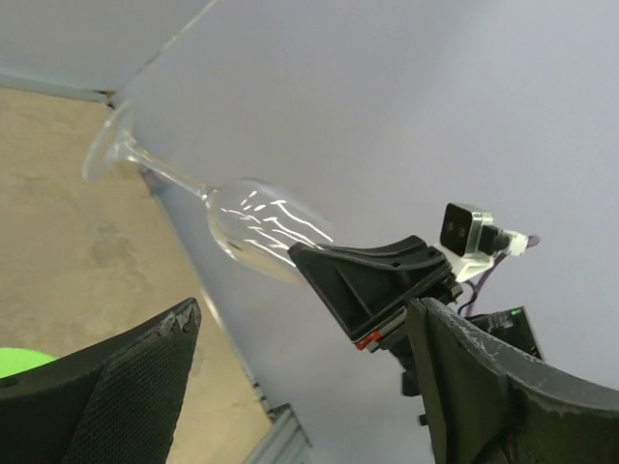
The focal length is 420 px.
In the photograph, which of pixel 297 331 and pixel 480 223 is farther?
pixel 297 331

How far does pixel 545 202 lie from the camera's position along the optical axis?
0.600 m

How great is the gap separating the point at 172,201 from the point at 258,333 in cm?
32.4

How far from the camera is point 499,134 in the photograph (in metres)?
0.614

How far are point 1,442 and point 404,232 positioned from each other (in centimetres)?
66.4

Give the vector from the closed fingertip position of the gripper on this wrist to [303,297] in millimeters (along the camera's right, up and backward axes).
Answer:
(-12, -97, -641)

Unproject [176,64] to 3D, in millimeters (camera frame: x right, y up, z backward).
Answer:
(-260, 329, -831)

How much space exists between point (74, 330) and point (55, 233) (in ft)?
0.481

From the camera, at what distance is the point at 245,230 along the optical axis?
322mm

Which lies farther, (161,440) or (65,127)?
(65,127)

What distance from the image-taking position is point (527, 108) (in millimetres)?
593

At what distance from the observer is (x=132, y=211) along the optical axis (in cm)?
76.2

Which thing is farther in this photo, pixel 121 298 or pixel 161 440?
pixel 121 298

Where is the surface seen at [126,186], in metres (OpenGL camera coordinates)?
(-0.334, 0.084, -0.780)

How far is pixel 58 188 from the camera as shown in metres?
0.659

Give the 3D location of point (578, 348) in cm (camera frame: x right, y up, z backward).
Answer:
(41.4, -17.9, -60.7)

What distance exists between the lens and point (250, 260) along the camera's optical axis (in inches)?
12.95

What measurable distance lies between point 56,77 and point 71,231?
0.313 meters

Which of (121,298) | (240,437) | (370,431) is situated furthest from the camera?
(370,431)

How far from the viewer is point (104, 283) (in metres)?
0.647

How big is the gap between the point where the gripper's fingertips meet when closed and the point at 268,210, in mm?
183

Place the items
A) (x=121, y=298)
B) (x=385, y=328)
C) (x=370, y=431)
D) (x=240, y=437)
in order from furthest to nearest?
(x=370, y=431), (x=240, y=437), (x=121, y=298), (x=385, y=328)

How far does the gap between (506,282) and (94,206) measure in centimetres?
67.7

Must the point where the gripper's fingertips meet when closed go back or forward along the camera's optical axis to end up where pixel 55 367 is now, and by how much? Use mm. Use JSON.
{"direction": "back", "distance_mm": 60}

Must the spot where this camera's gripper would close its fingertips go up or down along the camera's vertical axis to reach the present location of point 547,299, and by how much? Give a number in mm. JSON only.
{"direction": "down", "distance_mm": 77}

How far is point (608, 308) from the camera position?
58.3cm

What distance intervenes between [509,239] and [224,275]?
0.622m
